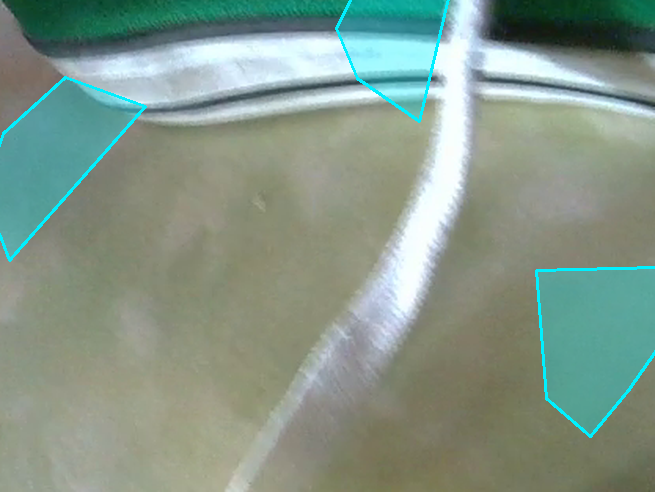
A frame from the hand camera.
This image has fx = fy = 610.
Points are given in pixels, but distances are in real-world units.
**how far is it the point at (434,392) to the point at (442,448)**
9 mm

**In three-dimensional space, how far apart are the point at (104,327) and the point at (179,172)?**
39 mm

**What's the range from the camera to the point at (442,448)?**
96 mm

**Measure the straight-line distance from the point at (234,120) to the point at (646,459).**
102 mm

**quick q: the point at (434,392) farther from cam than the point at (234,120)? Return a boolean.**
false

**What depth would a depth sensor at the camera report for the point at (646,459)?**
83 mm

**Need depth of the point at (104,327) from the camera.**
139 mm

